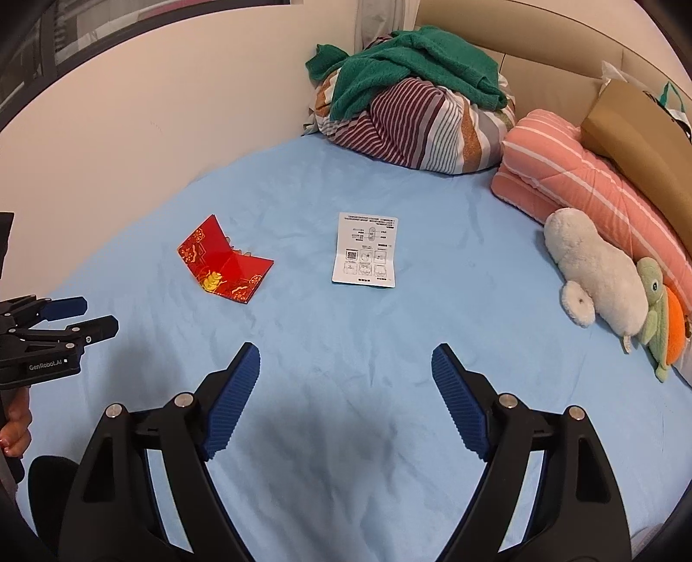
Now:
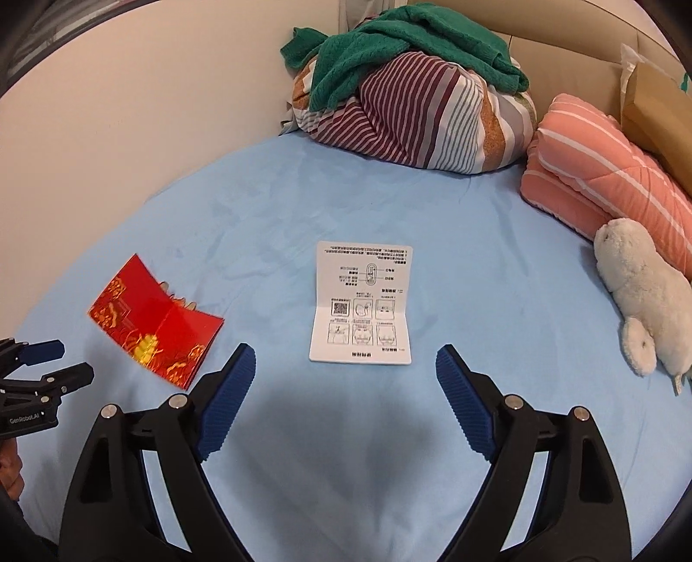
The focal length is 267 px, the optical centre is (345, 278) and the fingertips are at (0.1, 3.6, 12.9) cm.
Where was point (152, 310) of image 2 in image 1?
[219, 255]
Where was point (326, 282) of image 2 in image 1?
[343, 238]
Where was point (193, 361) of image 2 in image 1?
[253, 284]
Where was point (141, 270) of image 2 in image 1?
[215, 225]
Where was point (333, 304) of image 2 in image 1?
[347, 252]
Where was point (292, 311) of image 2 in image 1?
[321, 256]
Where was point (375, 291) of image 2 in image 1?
[374, 245]
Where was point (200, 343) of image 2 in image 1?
[258, 274]
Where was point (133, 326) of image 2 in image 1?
[205, 263]
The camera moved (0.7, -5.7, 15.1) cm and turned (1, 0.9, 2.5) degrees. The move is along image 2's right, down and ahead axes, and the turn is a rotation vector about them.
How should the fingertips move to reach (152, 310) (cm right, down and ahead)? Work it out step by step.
Match in image 1: (219, 255)
Lens distortion: too large to triangulate
Estimated depth ≈ 24.1 cm
Right of the camera ≈ -21.6 cm
Down from the camera ≈ 3.6 cm
Offset = (right, down, depth) − fingertips = (-21.6, 3.6, 24.1) − (0.1, 3.6, 12.9) = (-21.7, 0.0, 11.2) cm
Would the fingertips close on that exact spot? no
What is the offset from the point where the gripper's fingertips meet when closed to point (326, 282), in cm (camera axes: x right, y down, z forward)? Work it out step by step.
Match in image 1: (343, 238)
Lens distortion: small
With the camera's turn undone = (343, 238) rotated by (-1, -0.9, -2.5) degrees = (337, 243)
Disparity in y = 243 − 282 = -39 px
Pixels from centre = 243 − 278 = -35 px
Depth = (focal length × move down − pixels from centre × move ahead) ÷ disparity = (267 × (-5.7) − (-35) × 15.1) ÷ (-39) = (-1521.9 − (-528.5)) ÷ (-39) = -993.4 ÷ (-39) = 25.5 cm
Right of the camera = (x − centre x) × depth ÷ focal length = (326 − 345) × 25.5 ÷ 267 = -1.8 cm
Down from the camera = (y − centre y) × depth ÷ focal length = (282 − 278) × 25.5 ÷ 267 = 0.4 cm
Offset = (right, down, depth) − fingertips = (-1.8, 0.4, 25.5) − (0.1, 3.6, 12.9) = (-1.9, -3.2, 12.6) cm
Would the fingertips close on that exact spot? no
